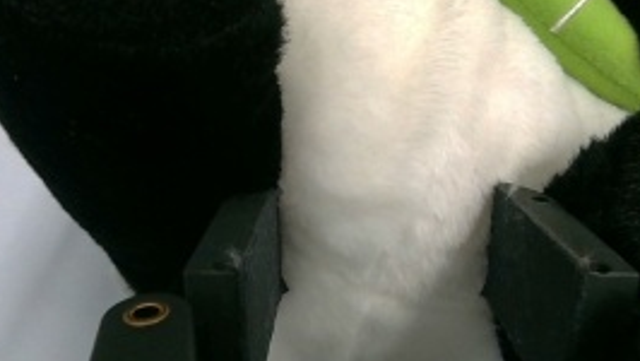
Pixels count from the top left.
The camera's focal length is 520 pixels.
The z-distance from the camera to point (265, 73) is 94 mm.
Looking through the camera, point (633, 323) is about 65 mm away.
The front-to-back separation from point (559, 246) back to point (475, 357) is 32 mm.
In this image, the depth of point (32, 181) is roughly 193 mm.
A string stretched from point (49, 323) to point (32, 181) would measure 53 mm.
The distance between the lens and point (27, 294) is 177 mm.
